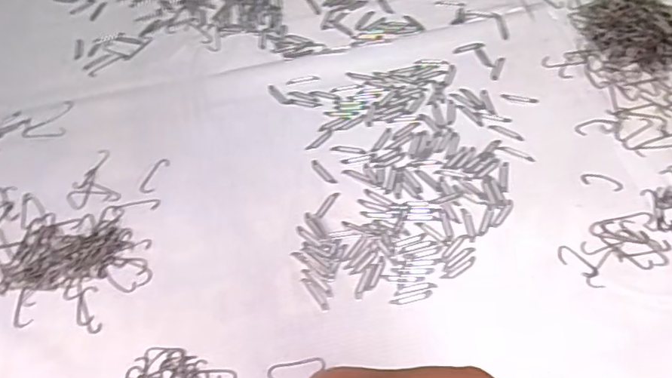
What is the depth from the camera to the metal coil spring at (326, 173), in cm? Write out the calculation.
Edge pixels: (311, 161), (334, 183)
Physical span parallel to the image plane ≈ 2.9 cm
Apparent span = sqrt((334 - 311)^2 + (183 - 161)^2) = 32 px
Focal length ≈ 500 px
Depth = focal length * physical span / apparent span = 500 * 2.9 / 32 = 45.3 cm
